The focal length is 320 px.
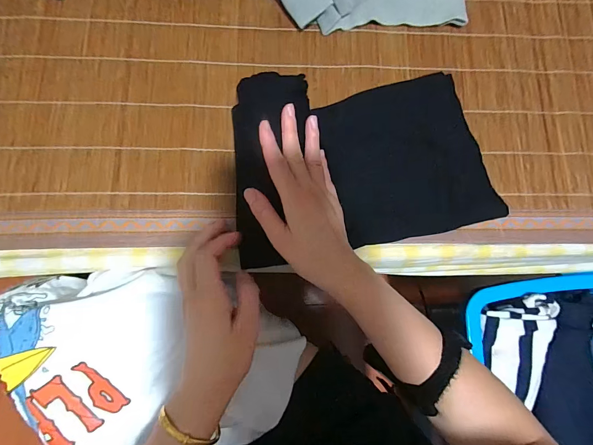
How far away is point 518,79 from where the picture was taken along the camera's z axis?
379mm

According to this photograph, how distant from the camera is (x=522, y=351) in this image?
462mm

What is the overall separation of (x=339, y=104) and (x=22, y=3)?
36.8 centimetres

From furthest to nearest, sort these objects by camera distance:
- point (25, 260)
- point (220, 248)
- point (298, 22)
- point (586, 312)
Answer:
point (586, 312) → point (298, 22) → point (25, 260) → point (220, 248)

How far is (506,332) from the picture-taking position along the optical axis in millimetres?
478

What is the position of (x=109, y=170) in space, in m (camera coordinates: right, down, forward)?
(-0.192, -0.053, 0.330)

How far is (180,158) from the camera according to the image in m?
0.340

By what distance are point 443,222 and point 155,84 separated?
34.3 cm

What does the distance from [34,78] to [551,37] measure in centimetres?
59.4

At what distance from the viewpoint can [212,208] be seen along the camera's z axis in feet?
1.102

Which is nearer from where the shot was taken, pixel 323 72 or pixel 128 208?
pixel 128 208

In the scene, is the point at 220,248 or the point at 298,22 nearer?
the point at 220,248

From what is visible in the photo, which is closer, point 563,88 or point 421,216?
point 421,216

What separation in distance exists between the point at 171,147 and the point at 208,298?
0.558 feet

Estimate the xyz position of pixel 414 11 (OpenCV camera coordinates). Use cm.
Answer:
(14.0, -25.1, 38.3)

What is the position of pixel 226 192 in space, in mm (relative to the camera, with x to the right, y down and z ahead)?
(-74, -32, 340)

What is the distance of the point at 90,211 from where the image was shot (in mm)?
317

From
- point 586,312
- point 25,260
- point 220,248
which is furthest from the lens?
point 586,312

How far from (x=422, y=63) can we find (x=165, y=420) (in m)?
0.445

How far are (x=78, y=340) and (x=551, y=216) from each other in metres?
0.505

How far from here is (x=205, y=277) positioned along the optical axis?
278mm

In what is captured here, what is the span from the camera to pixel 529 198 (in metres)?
0.355

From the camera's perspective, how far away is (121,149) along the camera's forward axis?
0.333 metres
